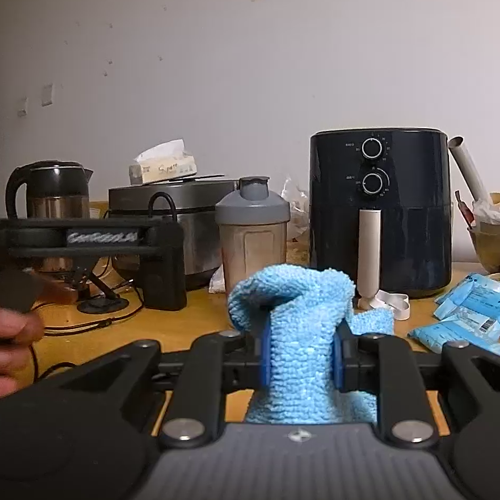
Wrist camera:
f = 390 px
the depth move for the blue cloth at (304, 302) to reach the black air fryer at (394, 172), relative to the camera, is farther
Moving the black air fryer at (394, 172) over to the blue cloth at (304, 302) requires a horizontal shift in the frame to the left.
the on-screen vertical direction for getting the black air fryer at (394, 172) to the blue cloth at (304, 302) is down
